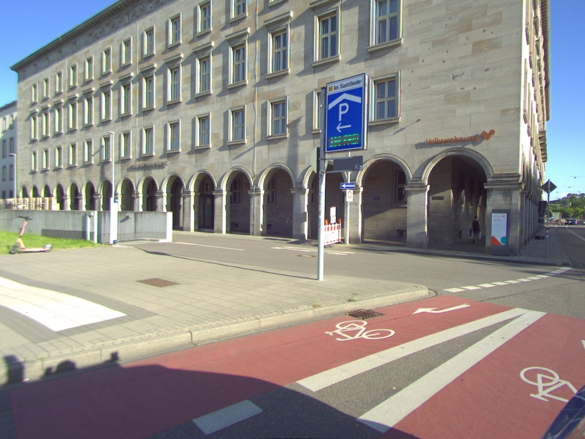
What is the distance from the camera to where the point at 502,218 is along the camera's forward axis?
15.5 metres

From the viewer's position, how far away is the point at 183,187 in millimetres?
28475

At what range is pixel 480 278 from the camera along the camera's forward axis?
30.8 feet

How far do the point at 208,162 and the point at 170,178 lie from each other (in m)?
5.14

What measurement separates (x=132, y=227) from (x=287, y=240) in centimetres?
871

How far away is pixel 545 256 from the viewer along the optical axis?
15.1 meters

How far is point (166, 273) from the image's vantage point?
8.26 meters

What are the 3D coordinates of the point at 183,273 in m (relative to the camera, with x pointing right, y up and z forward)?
(-2.50, -1.20, 8.35)

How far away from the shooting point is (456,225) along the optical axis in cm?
2103

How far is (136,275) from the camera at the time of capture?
7987 mm

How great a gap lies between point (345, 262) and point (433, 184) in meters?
11.3

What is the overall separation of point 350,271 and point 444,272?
9.05ft

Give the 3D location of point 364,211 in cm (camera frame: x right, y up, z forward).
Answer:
(465, 48, 2329)

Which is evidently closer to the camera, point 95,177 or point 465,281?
point 465,281

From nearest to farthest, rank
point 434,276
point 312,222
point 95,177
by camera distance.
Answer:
point 434,276, point 312,222, point 95,177

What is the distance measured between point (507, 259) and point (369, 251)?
213 inches

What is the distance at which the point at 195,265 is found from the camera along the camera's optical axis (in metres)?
9.84

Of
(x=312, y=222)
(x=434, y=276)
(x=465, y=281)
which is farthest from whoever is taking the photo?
(x=312, y=222)

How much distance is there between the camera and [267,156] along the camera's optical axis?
23.6 meters

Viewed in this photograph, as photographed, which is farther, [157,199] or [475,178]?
[157,199]

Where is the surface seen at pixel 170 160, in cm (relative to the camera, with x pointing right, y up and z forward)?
(-987, 462, 2950)

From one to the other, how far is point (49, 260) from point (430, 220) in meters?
18.3
